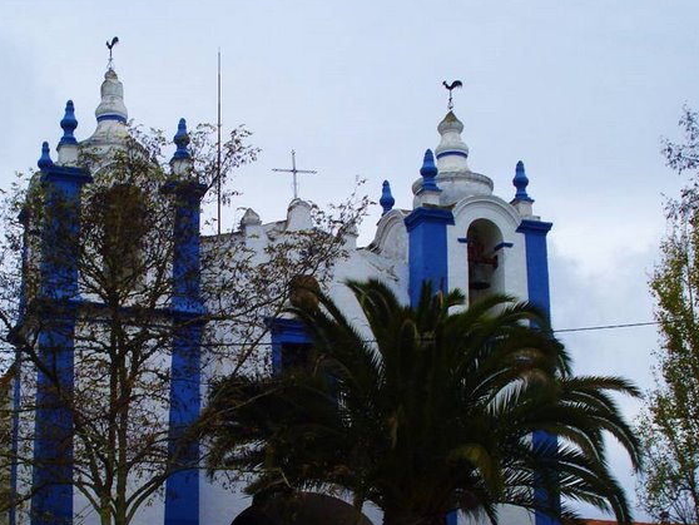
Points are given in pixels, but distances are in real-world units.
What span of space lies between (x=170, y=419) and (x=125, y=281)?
7.27 feet

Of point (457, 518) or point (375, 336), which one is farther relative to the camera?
point (457, 518)

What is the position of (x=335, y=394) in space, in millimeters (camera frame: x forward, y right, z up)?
(16628, -189, -1734)

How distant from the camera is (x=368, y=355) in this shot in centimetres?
1658

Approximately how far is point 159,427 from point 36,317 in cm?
214

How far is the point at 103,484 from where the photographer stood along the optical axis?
15067 millimetres

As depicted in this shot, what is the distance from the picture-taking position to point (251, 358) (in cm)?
1802

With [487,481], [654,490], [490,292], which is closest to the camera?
[487,481]

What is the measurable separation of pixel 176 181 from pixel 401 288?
6.71 metres

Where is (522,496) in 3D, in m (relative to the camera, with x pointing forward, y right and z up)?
(16.78, 2.29, -3.10)

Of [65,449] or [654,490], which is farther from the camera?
[654,490]

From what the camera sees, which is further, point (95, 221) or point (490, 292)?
point (490, 292)

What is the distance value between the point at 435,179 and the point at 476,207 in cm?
88

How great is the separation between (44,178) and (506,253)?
890 centimetres

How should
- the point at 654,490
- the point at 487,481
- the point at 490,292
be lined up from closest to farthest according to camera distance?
the point at 487,481 < the point at 654,490 < the point at 490,292

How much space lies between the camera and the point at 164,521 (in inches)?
742

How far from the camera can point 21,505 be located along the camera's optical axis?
16416 mm

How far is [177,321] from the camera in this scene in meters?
16.7

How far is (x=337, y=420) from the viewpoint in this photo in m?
16.4

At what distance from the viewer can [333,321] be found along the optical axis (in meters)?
16.9

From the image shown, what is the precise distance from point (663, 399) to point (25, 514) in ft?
30.9

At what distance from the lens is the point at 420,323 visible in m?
16.6

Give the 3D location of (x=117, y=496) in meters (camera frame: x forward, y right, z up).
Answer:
(14.76, -2.76, -2.79)
